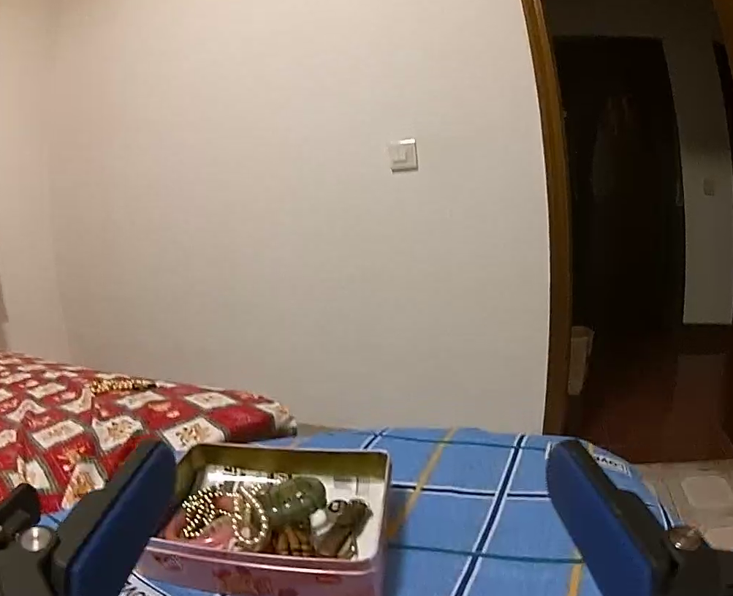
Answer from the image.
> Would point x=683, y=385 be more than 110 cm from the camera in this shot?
yes
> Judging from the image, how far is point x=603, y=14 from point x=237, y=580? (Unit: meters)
The distance is about 3.363 m.
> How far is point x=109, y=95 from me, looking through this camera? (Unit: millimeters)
It's about 1719 mm away.
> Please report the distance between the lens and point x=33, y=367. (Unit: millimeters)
I'd say 937 mm.
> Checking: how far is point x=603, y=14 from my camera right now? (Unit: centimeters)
Approximately 225.9 cm.
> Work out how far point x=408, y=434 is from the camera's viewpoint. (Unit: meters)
Depth: 0.484 m.
